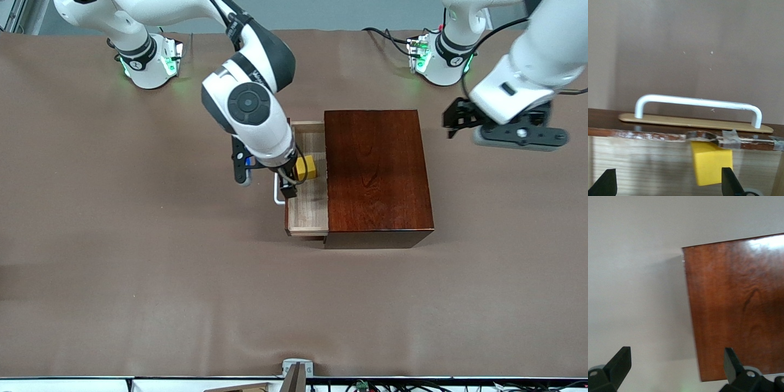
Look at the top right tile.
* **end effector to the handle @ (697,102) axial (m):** 0.070
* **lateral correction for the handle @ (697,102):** right
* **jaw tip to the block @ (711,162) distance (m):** 0.078
